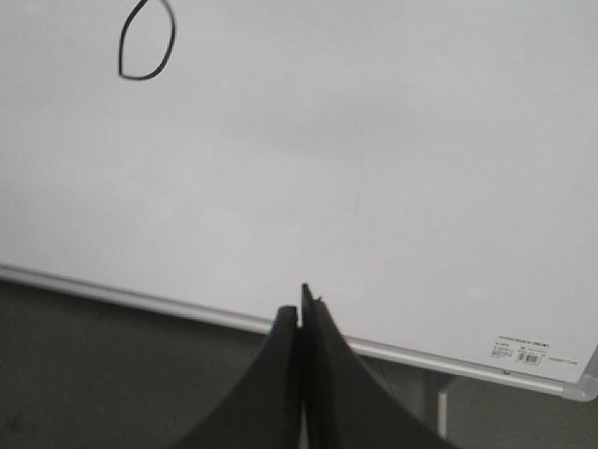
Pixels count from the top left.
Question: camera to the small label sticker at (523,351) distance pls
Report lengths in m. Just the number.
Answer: 0.448

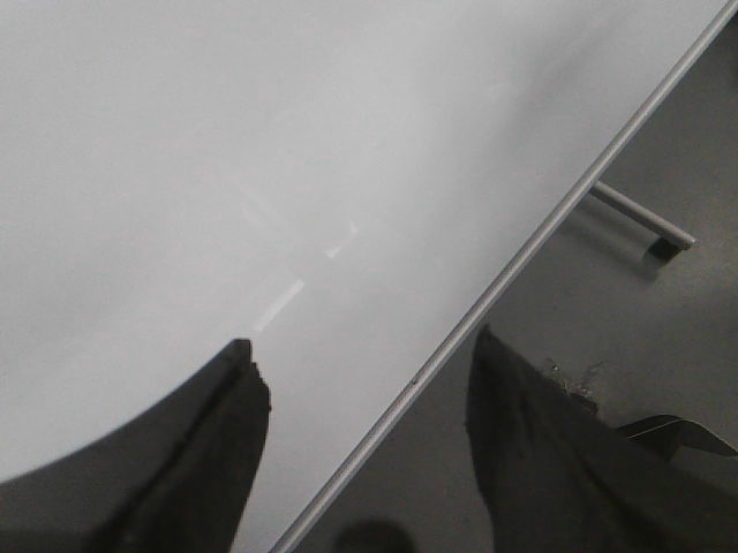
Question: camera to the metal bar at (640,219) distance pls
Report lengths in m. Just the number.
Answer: 1.173

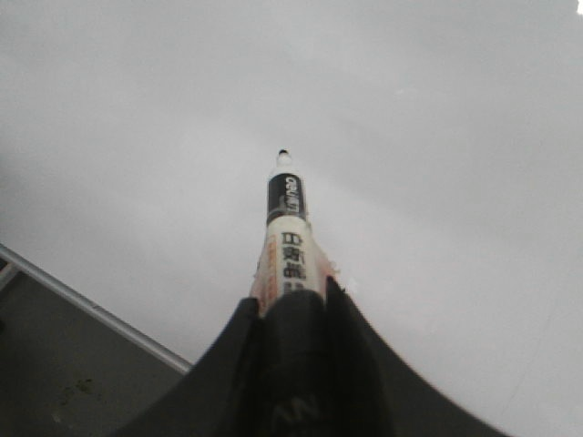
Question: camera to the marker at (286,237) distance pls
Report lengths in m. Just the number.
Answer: 0.138

